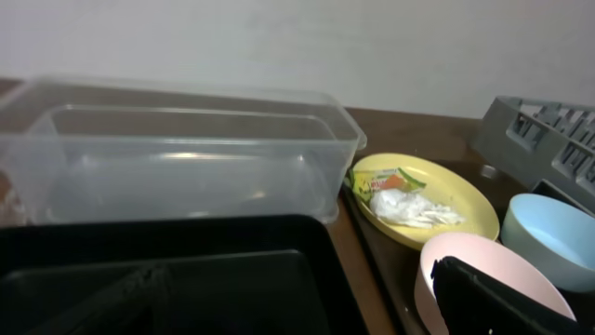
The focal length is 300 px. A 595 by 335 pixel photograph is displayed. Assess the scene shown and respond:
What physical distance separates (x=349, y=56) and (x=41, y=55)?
524 mm

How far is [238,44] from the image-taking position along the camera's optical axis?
530mm

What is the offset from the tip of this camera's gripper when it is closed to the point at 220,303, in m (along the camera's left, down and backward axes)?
(0.063, 0.076, -0.147)

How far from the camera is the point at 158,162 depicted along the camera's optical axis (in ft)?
0.82

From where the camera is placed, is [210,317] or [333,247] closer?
[210,317]

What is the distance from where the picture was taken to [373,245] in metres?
0.32

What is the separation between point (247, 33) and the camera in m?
0.52

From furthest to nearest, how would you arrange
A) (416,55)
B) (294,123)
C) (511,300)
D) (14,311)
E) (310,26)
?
(416,55), (310,26), (294,123), (14,311), (511,300)

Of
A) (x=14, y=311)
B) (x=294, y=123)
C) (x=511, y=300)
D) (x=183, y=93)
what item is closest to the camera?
(x=511, y=300)

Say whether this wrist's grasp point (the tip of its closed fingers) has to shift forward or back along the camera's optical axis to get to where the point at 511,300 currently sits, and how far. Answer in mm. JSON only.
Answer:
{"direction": "back", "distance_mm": 30}

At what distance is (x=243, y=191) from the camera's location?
29.1 centimetres

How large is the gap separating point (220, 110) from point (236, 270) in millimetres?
194

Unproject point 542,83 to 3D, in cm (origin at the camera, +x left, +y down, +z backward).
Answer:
(-56.8, -19.8, -69.9)

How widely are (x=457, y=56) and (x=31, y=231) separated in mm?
718

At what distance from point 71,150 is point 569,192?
58.3 cm

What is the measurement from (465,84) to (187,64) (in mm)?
579

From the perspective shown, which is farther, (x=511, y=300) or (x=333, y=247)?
(x=333, y=247)

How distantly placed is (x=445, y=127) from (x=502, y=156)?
0.15 m

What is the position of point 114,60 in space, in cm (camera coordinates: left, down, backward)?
(31.4, -18.3, -50.8)

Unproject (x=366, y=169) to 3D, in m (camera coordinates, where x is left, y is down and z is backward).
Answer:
(-0.092, 0.002, -0.419)

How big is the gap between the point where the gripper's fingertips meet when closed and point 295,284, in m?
0.19

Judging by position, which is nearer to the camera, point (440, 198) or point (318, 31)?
point (440, 198)

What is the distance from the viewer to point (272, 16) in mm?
515

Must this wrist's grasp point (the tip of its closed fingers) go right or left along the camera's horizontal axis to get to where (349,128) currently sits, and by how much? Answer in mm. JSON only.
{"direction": "right", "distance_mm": 53}

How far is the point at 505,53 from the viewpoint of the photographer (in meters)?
0.64

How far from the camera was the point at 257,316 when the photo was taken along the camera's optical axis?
0.24 metres

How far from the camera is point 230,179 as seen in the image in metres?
0.28
